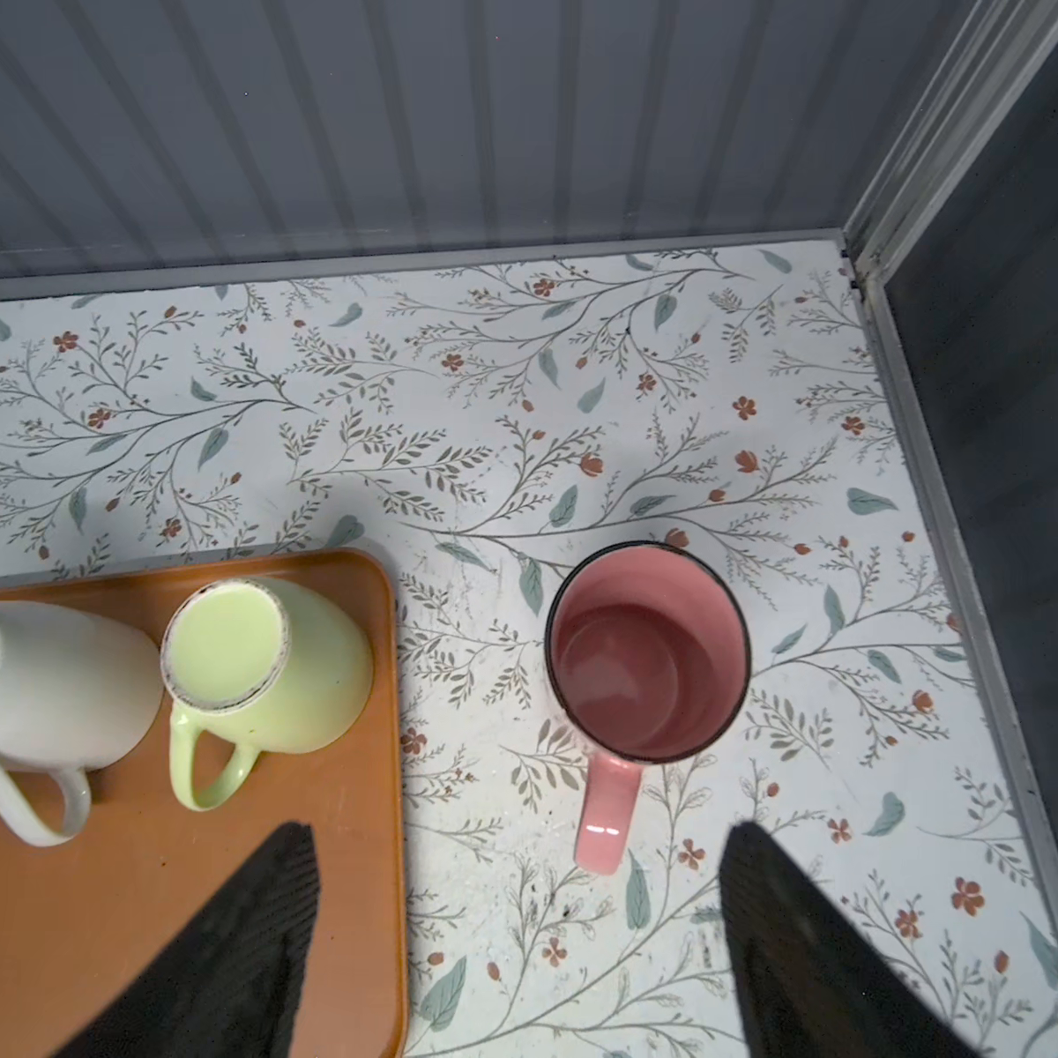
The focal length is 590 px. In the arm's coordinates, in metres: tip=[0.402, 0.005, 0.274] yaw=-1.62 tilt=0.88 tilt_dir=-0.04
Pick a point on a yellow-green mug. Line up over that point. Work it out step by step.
Yellow-green mug: at (267, 670)
Going straight down, the gripper lands at: (534, 819)
Offset right in the picture ≈ -0.117 m
Offset up in the picture ≈ 0.056 m
Picture right, in the arm's axes = (cos(yaw), sin(yaw)) = (cos(-1.62), sin(-1.62)) = (-0.049, -0.999)
Picture up, in the arm's axes = (-sin(yaw), cos(yaw)) = (0.999, -0.049)
Move = offset right × picture right + offset up × picture up = -0.117 × (-0.049, -0.999) + 0.056 × (0.999, -0.049) = (0.062, 0.114) m
Target = tip + move = (0.402, 0.005) + (0.062, 0.114) = (0.464, 0.119) m
Length of the move = √(0.062² + 0.114²) = 0.130 m
Lined up to begin with (within 0.02 m)? 0.130 ≥ 0.02, so no
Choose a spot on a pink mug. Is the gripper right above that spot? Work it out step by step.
Pink mug: at (650, 655)
Going straight down, the gripper lands at: (534, 819)
Offset right in the picture ≈ 0.069 m
Offset up in the picture ≈ 0.083 m
Picture right, in the arm's axes = (cos(yaw), sin(yaw)) = (cos(-1.62), sin(-1.62)) = (-0.049, -0.999)
Picture up, in the arm's axes = (-sin(yaw), cos(yaw)) = (0.999, -0.049)
Move = offset right × picture right + offset up × picture up = 0.069 × (-0.049, -0.999) + 0.083 × (0.999, -0.049) = (0.080, -0.073) m
Target = tip + move = (0.402, 0.005) + (0.080, -0.073) = (0.482, -0.068) m
Length of the move = √(0.080² + (-0.073)²) = 0.108 m
Lined up (within 0.02 m)? 0.108 ≥ 0.02, so no
